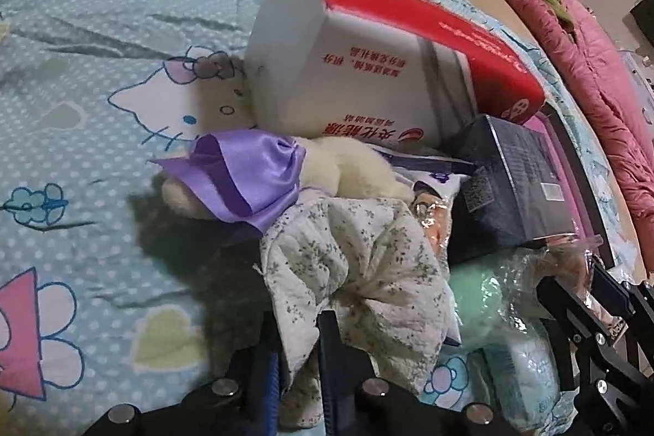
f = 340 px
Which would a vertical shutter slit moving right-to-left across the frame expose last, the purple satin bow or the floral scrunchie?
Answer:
The purple satin bow.
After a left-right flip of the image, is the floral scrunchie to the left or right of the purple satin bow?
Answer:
Left.
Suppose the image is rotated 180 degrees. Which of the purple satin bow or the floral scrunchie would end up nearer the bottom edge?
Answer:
The purple satin bow.
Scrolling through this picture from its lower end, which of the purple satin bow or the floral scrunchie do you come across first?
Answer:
The floral scrunchie.
